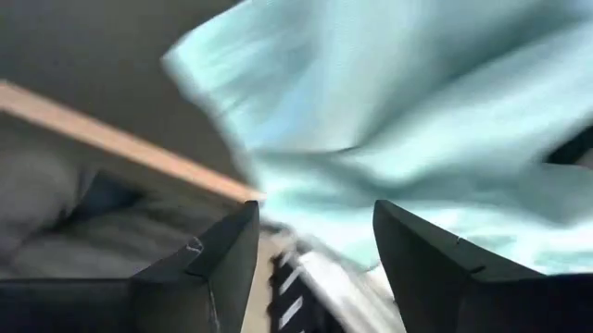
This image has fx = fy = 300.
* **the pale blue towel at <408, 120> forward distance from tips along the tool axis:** 0.074 m
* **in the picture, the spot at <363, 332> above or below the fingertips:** below
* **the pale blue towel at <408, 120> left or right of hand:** right
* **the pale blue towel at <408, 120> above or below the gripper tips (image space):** above
